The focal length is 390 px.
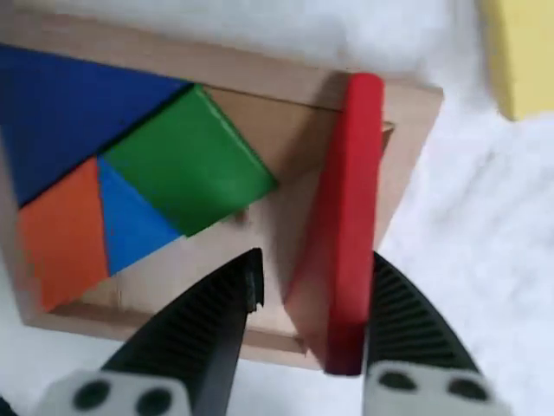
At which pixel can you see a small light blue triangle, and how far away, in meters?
(134, 221), 0.127 meters

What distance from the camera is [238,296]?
0.110 m

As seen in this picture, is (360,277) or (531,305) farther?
(531,305)

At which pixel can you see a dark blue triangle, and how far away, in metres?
(61, 104), 0.107 metres

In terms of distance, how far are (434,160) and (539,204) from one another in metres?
0.040

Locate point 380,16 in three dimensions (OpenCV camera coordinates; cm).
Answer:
(2.4, -4.7, 9.7)

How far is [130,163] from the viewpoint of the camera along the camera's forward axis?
4.55 inches

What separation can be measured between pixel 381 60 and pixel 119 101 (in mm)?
71

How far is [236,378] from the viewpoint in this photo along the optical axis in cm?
18.0

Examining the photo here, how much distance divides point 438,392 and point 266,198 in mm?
74

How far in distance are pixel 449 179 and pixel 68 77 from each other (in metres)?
0.113

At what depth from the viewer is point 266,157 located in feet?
0.377

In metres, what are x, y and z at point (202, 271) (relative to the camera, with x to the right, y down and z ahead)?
(-0.031, 0.024, 0.145)

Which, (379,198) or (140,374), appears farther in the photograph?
(379,198)

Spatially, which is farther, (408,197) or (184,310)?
(408,197)

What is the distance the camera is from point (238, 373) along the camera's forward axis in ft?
0.586

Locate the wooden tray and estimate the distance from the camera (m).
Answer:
(217, 65), 0.100 m

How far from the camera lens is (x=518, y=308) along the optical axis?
0.496 ft

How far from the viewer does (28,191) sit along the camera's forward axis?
12.3 cm

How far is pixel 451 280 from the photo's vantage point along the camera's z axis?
0.144 meters

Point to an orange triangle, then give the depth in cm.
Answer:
(61, 235), 13.2 cm
